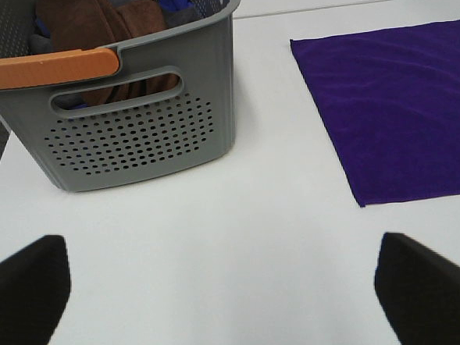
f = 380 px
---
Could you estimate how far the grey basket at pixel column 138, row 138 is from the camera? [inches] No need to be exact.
Estimated at 16 in.
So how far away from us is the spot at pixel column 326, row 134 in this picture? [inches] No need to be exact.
The depth is 19 in.
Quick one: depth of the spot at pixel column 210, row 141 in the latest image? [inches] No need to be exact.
About 18 in.
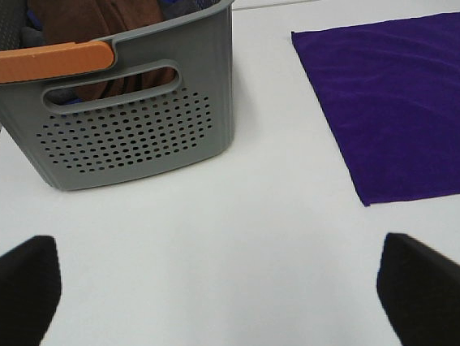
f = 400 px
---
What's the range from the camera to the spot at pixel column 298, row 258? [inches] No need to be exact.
I'd say 15 in.
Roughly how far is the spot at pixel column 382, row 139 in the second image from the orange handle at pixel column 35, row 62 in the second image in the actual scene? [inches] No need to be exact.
I'd say 15 in.
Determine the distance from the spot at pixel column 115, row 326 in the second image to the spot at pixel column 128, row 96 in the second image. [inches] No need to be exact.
Roughly 8 in.
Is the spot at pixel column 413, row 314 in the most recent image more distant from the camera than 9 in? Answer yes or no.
no
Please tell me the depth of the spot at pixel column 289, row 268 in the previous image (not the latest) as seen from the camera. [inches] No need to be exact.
15 in from the camera.
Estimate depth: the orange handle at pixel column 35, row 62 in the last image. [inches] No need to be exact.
About 12 in.
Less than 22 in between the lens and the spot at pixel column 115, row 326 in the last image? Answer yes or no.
yes
